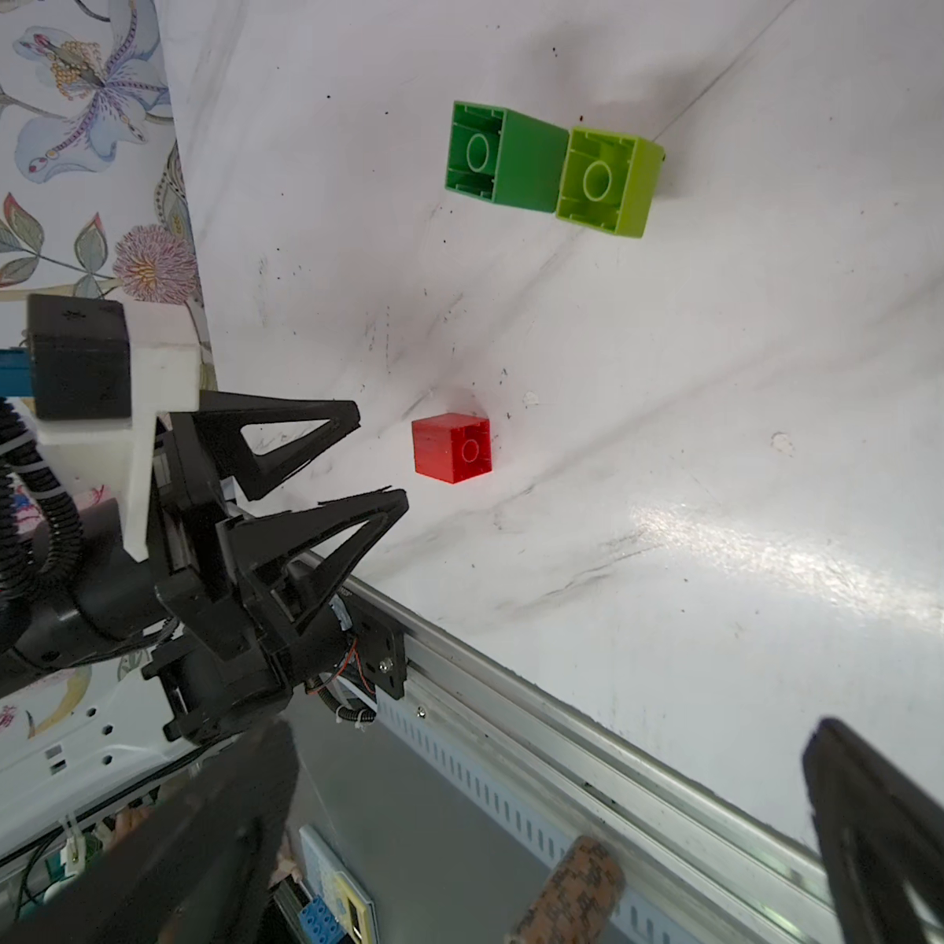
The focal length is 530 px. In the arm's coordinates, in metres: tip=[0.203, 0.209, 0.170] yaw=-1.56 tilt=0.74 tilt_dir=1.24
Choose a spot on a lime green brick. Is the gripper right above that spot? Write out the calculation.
Lime green brick: pixel (608, 182)
Where the gripper would land: (811, 512)
Offset right in the image ~ -0.080 m
Offset up in the image ~ 0.120 m
Image right, in the arm's axes = (cos(yaw), sin(yaw)) = (cos(-1.56), sin(-1.56)) = (0.011, -1.000)
Image up, in the arm's axes = (-sin(yaw), cos(yaw)) = (1.000, 0.011)
Move = offset right * image right + offset up * image up = -0.080 * (0.011, -1.000) + 0.120 * (1.000, 0.011) = (0.119, 0.081) m
Target = tip + move = (0.203, 0.209) + (0.119, 0.081) = (0.322, 0.290) m
Length of the move = sqrt(0.119**2 + 0.081**2) = 0.144 m
Lined up (within 0.02 m)? 0.144 >= 0.02, so no
